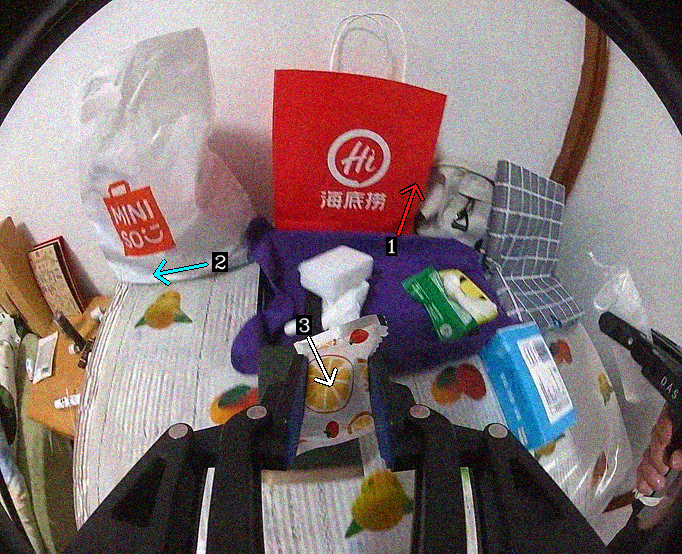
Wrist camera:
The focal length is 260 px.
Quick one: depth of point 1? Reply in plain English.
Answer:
Point 1 sits about 0.354 meters away.
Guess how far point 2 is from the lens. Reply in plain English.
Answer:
0.307 meters, roughly.
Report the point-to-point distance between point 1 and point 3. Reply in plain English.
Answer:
Just about 0.340 meters.
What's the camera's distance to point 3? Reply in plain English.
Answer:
It's 0.110 meters away.
